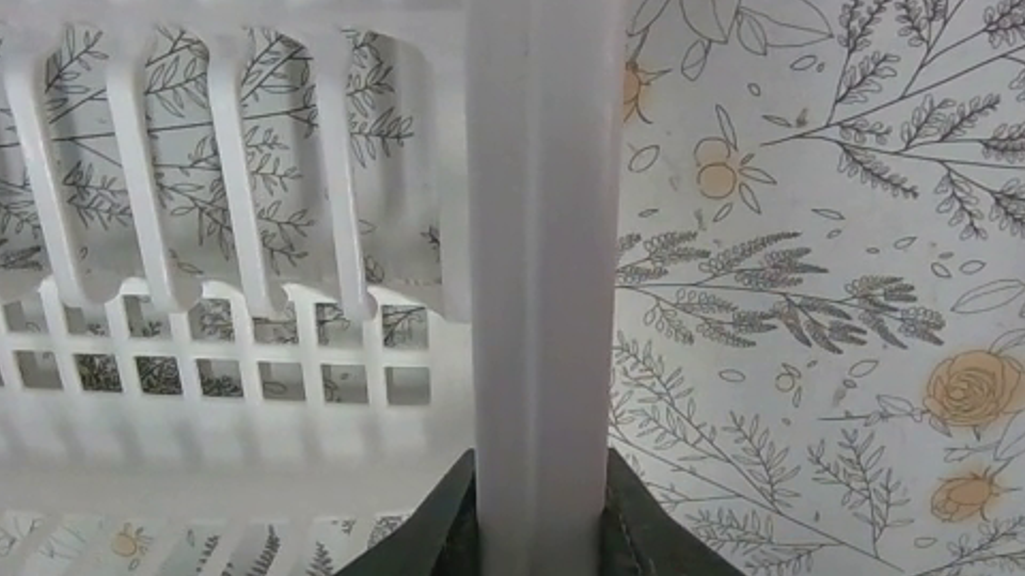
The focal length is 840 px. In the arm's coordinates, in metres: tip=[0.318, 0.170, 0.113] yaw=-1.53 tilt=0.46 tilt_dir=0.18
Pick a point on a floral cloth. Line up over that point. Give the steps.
Floral cloth: at (878, 263)
Spot straight below the gripper: (541, 460)
Gap right in the picture: about 0.090 m
Gap up in the picture: about 0.004 m
Picture right, in the arm's axes = (cos(yaw), sin(yaw)) = (cos(-1.53), sin(-1.53)) = (0.041, -0.999)
Picture up, in the arm's axes = (-sin(yaw), cos(yaw)) = (0.999, 0.041)
Move = gap right * picture right + gap up * picture up = 0.090 * (0.041, -0.999) + 0.004 * (0.999, 0.041) = (0.008, -0.090) m
New position = tip + move = (0.318, 0.170) + (0.008, -0.090) = (0.326, 0.080) m
Distance to move = sqrt(0.008^2 + (-0.090)^2) = 0.090 m
Lined up before moving (within 0.02 m)? 0.090 >= 0.02, so no
